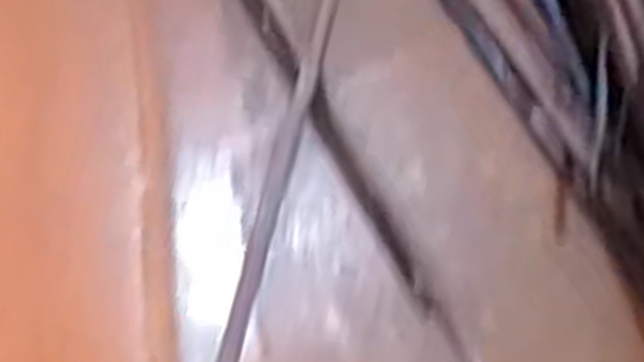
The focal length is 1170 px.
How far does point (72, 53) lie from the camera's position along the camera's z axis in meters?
0.315

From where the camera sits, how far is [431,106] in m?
0.318

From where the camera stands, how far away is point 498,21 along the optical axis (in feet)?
1.066

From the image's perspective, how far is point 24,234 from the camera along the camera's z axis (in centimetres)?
29.3

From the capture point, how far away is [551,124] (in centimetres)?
31.7

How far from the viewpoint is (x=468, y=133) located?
0.316m

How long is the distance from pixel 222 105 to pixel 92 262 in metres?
0.053

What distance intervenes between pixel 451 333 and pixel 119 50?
114mm

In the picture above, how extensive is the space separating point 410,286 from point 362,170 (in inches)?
1.25

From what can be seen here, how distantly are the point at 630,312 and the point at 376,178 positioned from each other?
0.070 m

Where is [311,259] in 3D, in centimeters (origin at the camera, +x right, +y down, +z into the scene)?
(-0.3, 2.0, 29.7)

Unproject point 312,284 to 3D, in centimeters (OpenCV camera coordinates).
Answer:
(-0.3, 2.6, 29.5)

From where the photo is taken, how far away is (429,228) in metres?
0.302

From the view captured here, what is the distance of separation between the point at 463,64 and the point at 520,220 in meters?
0.046

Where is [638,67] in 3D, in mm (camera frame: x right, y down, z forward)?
(76, -28, 295)

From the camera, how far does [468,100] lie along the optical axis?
321 millimetres

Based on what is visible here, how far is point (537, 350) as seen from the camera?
0.295 metres
